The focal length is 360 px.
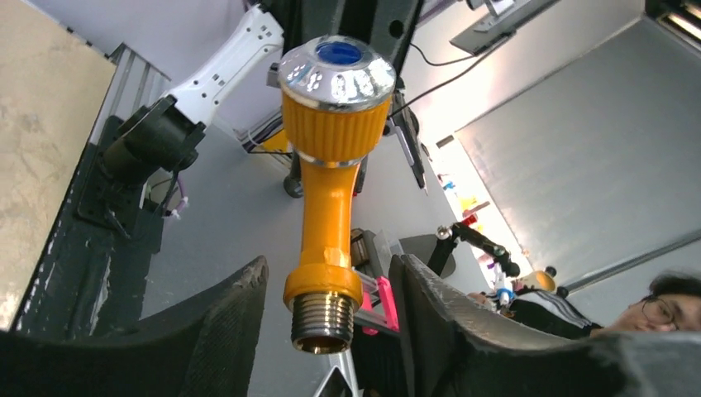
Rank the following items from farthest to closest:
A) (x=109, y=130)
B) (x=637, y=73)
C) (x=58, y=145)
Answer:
(x=637, y=73), (x=109, y=130), (x=58, y=145)

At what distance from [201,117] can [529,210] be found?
2.728 m

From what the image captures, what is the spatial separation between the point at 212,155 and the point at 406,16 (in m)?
0.621

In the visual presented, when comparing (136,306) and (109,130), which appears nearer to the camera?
(136,306)

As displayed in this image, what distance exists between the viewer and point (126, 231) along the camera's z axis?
1.532 ft

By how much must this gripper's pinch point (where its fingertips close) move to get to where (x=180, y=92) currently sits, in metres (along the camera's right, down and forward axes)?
(-0.214, -0.164, 0.299)

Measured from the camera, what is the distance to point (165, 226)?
0.531m

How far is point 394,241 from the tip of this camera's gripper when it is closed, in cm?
243.2

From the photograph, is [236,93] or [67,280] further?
[236,93]

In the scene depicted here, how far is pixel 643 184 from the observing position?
7.866ft

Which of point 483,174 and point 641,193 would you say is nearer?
point 641,193

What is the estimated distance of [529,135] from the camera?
115.47 inches

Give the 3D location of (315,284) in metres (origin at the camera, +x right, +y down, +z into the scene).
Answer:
(-0.013, 0.027, 0.114)

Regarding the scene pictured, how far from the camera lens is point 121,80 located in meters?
0.606

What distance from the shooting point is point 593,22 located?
2.694 meters

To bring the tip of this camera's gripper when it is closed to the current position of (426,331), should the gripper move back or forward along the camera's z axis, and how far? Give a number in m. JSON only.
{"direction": "back", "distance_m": 0.052}

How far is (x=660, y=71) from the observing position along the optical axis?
2.592 meters

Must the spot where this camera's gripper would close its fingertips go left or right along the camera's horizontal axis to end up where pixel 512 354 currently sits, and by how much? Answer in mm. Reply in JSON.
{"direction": "right", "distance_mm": 29}

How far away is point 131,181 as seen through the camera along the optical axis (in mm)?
492

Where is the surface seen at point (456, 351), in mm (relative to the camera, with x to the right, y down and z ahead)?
(20, 30, 70)

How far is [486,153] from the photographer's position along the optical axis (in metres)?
3.074

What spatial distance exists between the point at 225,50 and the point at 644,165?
115.00 inches

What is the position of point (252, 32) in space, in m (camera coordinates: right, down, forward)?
(-0.143, -0.234, 0.489)

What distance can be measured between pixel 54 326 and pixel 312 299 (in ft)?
1.284

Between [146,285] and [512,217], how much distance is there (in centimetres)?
274.3

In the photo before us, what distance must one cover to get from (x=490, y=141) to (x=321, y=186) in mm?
3235

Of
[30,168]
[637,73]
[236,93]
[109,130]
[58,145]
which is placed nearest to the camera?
[30,168]
